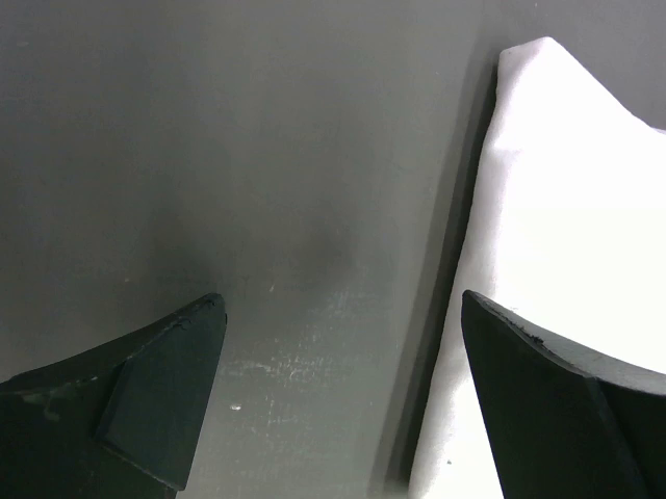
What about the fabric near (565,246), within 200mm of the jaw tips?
yes
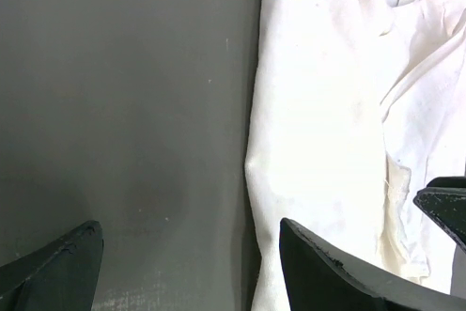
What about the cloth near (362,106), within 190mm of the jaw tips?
yes
